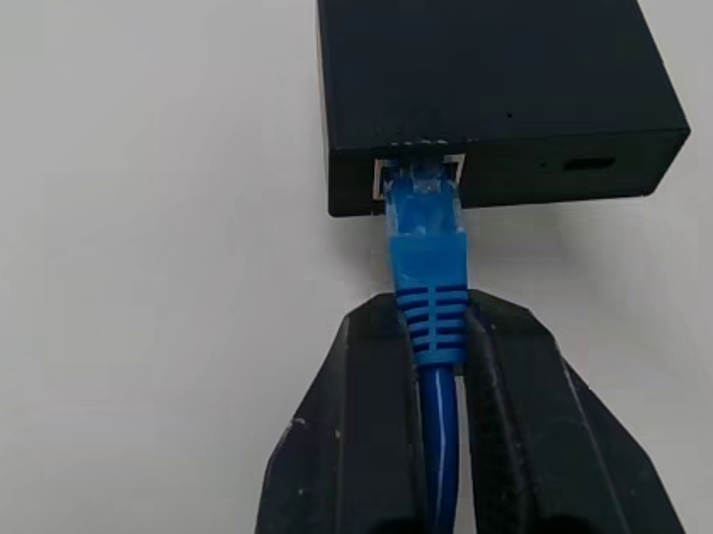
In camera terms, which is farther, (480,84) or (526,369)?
(480,84)

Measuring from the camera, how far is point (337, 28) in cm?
11.0

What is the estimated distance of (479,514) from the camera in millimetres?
75

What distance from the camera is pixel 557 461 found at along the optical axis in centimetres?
6.2

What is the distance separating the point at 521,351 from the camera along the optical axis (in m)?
0.075

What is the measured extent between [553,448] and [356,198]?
0.057 meters

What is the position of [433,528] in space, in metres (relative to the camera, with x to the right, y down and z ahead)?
(0.009, 0.032, 0.082)

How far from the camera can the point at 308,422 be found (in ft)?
0.227

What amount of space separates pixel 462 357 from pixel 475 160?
0.032 m

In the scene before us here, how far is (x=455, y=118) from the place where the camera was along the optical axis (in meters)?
0.101

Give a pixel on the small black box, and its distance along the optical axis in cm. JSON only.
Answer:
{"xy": [490, 50], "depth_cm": 10.7}

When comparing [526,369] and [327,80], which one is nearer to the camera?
[526,369]

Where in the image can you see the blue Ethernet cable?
(426, 291)

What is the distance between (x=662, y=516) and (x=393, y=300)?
4.3 centimetres

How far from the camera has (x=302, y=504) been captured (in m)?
0.062

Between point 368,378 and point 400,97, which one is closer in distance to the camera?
point 368,378

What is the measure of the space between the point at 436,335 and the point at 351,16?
0.056 metres

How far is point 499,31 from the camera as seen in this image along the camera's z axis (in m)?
0.109

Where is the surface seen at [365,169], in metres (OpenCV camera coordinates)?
(0.001, -0.015, 0.103)
